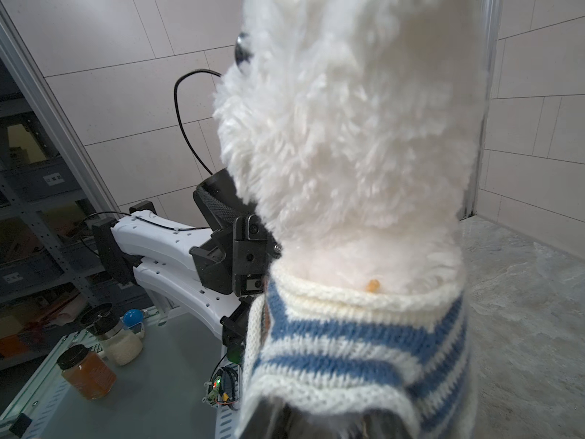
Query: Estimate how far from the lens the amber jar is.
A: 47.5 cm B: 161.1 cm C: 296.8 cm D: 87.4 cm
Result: A
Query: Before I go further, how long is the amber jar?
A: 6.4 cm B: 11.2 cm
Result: B
